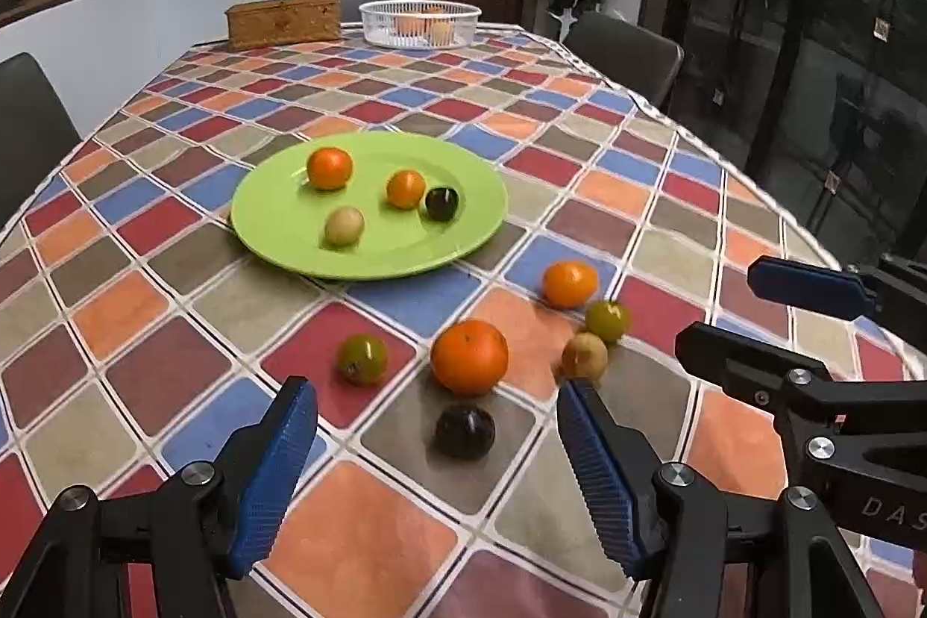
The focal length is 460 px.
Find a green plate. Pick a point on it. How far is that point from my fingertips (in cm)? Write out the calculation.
Where the fingertips would meet: at (436, 387), depth ≈ 13.1 cm
Green plate: at (286, 238), depth ≈ 31.6 cm
Ahead = object depth − fingertip depth = 31.6 − 13.1 = 18.5 cm
Right of the fingertips ≈ -10.8 cm
Down from the fingertips ≈ -5.6 cm
Total distance = √(ahead² + right² + down²) = √(18.5² + (-10.8)² + (-5.6)²) = 22.1 cm
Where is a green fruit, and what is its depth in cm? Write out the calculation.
Location: (362, 359)
Opposite edges: (335, 360), (388, 360)
Size in pixels = 388 − 335 = 53 px
Actual size ≈ 2.7 cm
Depth = focal length × actual size / size in pixels = 460 × 2.7 / 53 = 23.4 cm
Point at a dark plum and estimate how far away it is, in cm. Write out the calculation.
Location: (465, 432)
Opposite edges: (436, 421), (494, 443)
Size in pixels = √((494 − 436)² + (443 − 421)²) = 62 px
Actual size ≈ 2.8 cm
Depth = focal length × actual size / size in pixels = 460 × 2.8 / 62 = 20.8 cm
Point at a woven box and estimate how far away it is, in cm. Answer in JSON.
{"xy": [283, 22], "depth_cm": 84.3}
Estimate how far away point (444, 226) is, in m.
0.342
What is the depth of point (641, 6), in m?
1.621
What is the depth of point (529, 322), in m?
0.279
